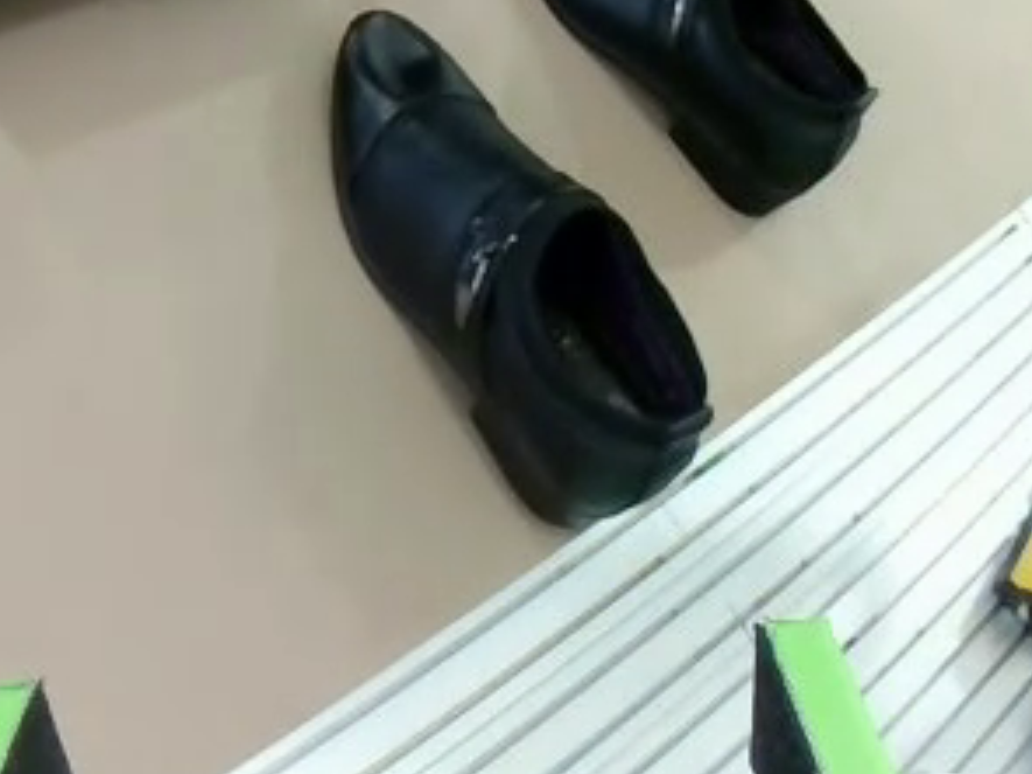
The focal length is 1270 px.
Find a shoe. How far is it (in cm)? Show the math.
Pixel: (491, 250)
Opposite edges: (412, 320), (593, 195)
Size in pixels = √((593 − 412)² + (320 − 195)²) = 220 px
Real size ≈ 10.0 cm
Depth = focal length × real size / size in pixels = 1270 × 10.0 / 220 = 57.7 cm
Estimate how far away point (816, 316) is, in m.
0.688
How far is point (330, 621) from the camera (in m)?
0.525
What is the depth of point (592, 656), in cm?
70.9
